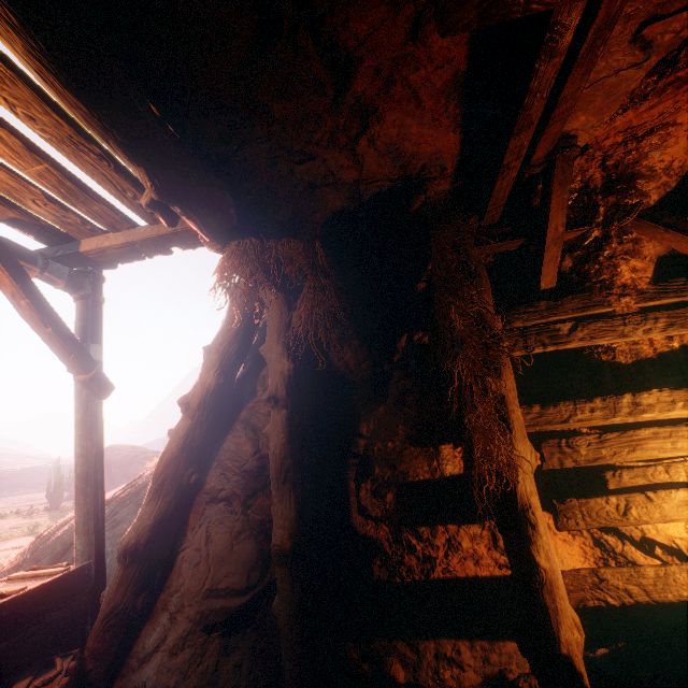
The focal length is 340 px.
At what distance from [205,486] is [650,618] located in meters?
4.33

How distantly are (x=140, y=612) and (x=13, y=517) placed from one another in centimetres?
2847

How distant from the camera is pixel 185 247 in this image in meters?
4.14

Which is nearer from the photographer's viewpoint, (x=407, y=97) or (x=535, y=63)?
(x=535, y=63)

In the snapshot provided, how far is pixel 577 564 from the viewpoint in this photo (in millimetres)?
3303

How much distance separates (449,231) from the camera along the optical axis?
3094 mm

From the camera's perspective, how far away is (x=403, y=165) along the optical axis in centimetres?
292

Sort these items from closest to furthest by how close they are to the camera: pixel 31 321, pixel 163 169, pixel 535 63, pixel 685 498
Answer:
pixel 535 63 < pixel 163 169 < pixel 685 498 < pixel 31 321

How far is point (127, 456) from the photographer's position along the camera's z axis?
34.9 m

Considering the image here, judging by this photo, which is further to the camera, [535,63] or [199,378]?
[199,378]

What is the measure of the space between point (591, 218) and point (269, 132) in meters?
2.90

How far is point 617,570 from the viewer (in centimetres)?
270

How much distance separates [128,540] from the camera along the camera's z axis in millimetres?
3318

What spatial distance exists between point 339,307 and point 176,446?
2.19 metres

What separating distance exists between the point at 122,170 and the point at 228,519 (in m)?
3.40

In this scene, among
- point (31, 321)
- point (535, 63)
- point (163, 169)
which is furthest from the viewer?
point (31, 321)

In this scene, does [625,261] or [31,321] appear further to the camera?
[31,321]

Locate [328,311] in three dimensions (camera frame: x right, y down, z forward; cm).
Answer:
(-14, -30, 313)

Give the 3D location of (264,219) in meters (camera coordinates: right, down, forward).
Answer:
(-0.76, -1.19, 3.29)

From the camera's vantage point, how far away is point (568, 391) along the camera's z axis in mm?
3377

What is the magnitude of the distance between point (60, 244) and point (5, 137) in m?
1.49

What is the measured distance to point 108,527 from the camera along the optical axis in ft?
19.2

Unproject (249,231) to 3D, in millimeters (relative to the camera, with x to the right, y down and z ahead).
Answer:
(-867, -1035, 3170)
